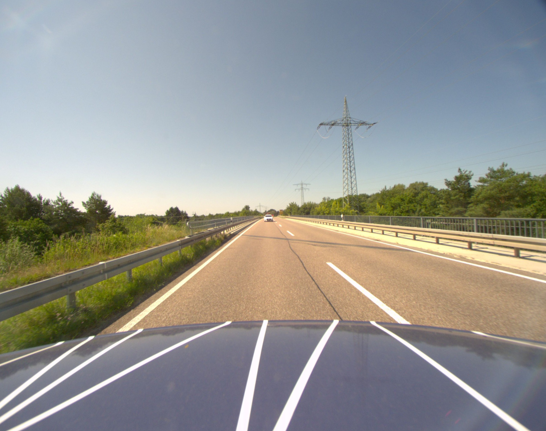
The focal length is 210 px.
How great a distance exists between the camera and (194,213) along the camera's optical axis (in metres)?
55.9

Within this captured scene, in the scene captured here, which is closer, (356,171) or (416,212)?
(416,212)

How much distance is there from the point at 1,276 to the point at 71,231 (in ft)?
136

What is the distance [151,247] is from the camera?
1128cm

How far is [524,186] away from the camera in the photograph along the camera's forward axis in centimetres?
2385

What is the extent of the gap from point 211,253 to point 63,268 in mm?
4712

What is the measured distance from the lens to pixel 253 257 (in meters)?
7.98

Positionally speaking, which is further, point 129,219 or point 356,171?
point 356,171

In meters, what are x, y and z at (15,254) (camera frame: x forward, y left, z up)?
(7.82, 10.08, -1.52)

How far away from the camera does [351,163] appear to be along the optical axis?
5902 cm

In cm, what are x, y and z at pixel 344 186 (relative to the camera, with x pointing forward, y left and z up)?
(5915, -2005, 824)

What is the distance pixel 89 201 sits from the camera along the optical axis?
41.6 metres

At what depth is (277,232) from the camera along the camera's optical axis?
60.5 ft

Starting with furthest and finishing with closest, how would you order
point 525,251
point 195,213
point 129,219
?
point 195,213, point 129,219, point 525,251

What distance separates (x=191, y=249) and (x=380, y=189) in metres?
66.9

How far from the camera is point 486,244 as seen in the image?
256 inches

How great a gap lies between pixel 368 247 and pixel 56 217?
52.1 metres

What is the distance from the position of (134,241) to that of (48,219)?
40931 mm

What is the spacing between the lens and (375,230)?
12.9 meters

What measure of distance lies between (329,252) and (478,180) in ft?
96.9

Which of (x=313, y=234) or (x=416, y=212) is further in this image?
(x=416, y=212)

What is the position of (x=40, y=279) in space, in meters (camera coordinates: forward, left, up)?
(5.56, 6.46, -1.78)

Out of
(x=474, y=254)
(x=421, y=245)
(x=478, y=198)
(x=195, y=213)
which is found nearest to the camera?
(x=474, y=254)
